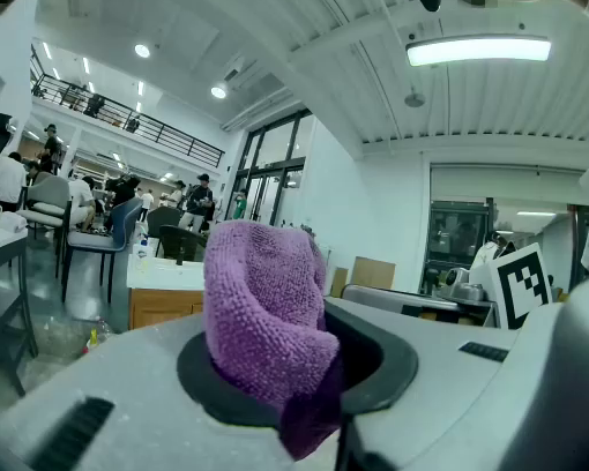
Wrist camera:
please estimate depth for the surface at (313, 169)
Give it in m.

about 3.5 metres

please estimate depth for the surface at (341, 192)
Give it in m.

about 3.0 metres

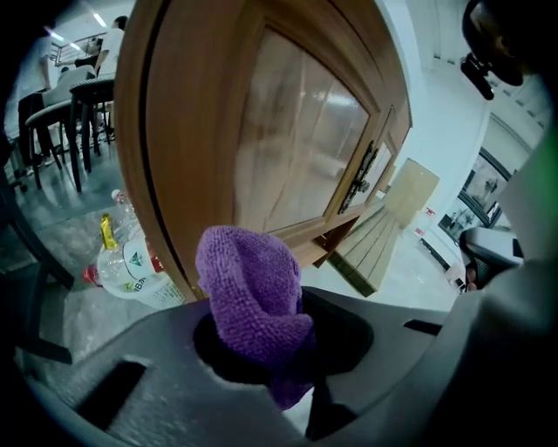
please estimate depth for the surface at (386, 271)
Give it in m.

about 0.7 metres

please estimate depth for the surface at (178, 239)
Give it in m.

about 0.1 metres

